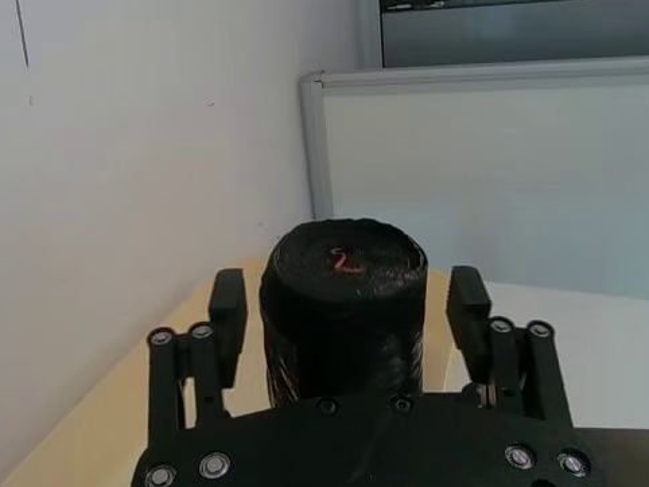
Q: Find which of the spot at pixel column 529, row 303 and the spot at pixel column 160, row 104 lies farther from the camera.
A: The spot at pixel column 529, row 303.
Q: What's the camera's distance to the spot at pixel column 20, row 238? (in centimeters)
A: 38.8 cm.
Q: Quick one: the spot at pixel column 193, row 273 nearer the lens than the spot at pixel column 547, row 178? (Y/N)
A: Y.
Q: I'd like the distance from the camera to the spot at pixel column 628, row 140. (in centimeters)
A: 69.3 cm.
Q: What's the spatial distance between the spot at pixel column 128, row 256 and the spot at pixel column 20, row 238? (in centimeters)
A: 11.4 cm.
